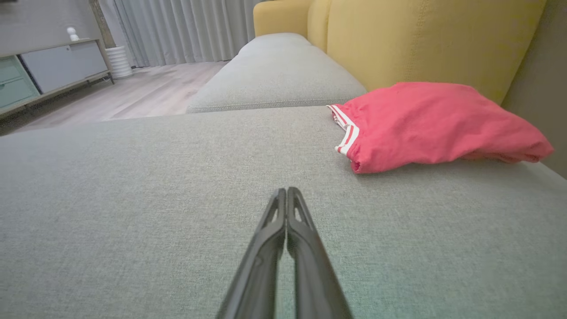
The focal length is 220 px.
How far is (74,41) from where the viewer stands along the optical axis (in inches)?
79.12

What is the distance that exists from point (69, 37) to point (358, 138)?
3470 mm

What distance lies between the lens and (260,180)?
230 mm

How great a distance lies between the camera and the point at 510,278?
146 mm

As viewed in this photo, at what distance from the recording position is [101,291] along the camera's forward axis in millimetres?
153

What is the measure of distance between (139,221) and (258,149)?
5.92 inches

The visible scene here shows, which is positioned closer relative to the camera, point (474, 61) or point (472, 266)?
point (472, 266)

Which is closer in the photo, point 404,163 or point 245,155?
point 404,163

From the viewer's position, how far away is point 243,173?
9.47 inches

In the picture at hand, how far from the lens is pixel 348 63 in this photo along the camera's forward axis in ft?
3.04

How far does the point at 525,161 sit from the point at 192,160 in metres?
0.41

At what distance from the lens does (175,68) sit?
3.11m

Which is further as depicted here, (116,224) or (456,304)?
(116,224)

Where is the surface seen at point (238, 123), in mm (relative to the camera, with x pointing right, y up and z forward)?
(-74, 88, 355)

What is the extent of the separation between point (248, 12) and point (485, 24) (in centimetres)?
341.8

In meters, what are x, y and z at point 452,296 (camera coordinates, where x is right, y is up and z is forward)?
(0.113, -0.080, 0.141)

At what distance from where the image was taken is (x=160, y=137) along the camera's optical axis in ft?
1.05
